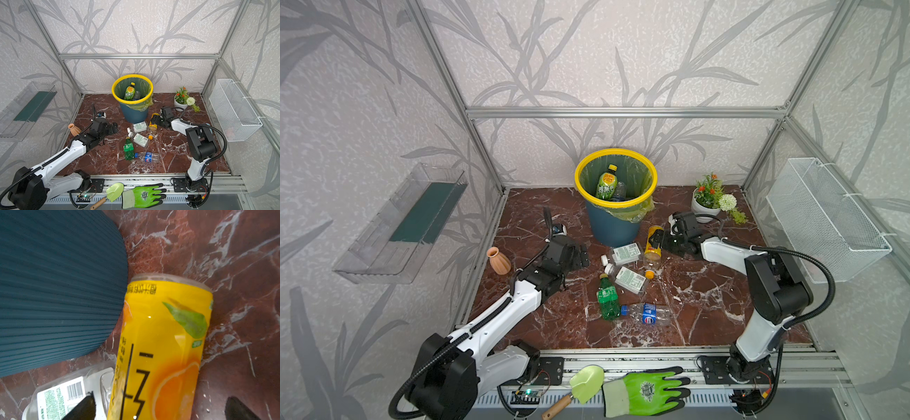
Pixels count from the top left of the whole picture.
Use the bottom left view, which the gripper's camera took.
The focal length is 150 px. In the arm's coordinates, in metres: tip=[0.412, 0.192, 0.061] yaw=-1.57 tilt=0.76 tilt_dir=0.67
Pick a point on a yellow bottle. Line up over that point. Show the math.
Yellow bottle: pixel (165, 334)
Where the gripper would land: (157, 403)
Offset right in the picture ≈ 0.010 m
Offset up in the picture ≈ 0.041 m
Picture right, in the arm's axes = (cos(yaw), sin(yaw)) = (cos(-1.57), sin(-1.57)) = (0.001, -1.000)
Picture up, in the arm's axes = (-sin(yaw), cos(yaw)) = (1.000, 0.001)
Move = offset right * picture right + offset up * picture up = 0.010 * (0.001, -1.000) + 0.041 * (1.000, 0.001) = (0.041, -0.010) m
New position = tip + move = (0.412, 0.192) + (0.041, -0.010) = (0.453, 0.182) m
Length of the move = sqrt(0.041^2 + (-0.010)^2) = 0.042 m
Lined up to begin with (within 0.02 m)? 0.042 >= 0.02, so no
